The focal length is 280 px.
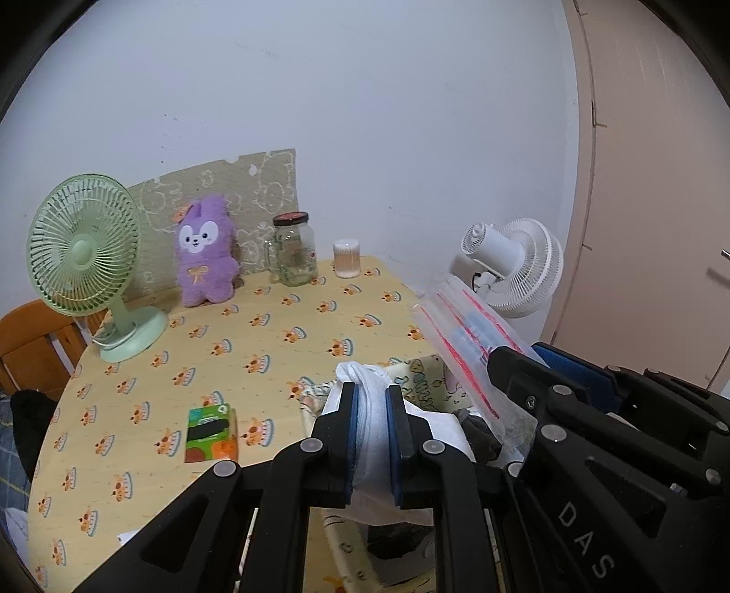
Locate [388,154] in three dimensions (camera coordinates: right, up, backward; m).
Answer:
(0.047, 0.397, -0.595)

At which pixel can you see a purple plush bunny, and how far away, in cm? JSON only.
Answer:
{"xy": [205, 256], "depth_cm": 46.8}

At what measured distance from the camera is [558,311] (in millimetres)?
1062

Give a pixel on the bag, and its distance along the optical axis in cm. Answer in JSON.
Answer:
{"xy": [466, 329], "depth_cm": 14.1}

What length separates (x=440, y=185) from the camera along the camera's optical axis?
0.682 metres

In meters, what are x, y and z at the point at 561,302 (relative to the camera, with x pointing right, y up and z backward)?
(0.857, 0.075, -1.034)

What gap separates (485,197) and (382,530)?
0.863 meters

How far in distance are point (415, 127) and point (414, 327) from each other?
1.692 feet

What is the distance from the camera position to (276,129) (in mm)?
479

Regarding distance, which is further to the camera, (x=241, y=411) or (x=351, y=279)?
(x=351, y=279)

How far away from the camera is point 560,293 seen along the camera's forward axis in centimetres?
102.8

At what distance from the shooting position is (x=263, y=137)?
478mm

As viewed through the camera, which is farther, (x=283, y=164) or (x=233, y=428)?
(x=283, y=164)

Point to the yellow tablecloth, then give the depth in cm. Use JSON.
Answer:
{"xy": [256, 338], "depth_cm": 41.0}

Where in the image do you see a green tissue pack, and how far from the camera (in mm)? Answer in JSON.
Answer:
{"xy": [211, 434], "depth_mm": 233}

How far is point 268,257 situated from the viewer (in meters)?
0.622

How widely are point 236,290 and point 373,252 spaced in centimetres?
35.6

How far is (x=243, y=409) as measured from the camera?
29.3cm

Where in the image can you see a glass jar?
(294, 249)

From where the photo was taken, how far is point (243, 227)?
0.566 metres

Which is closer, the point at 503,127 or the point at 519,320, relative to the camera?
the point at 503,127

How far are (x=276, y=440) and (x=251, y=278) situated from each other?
444 mm

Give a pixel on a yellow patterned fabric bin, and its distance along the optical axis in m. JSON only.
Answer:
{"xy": [424, 379], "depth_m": 0.220}
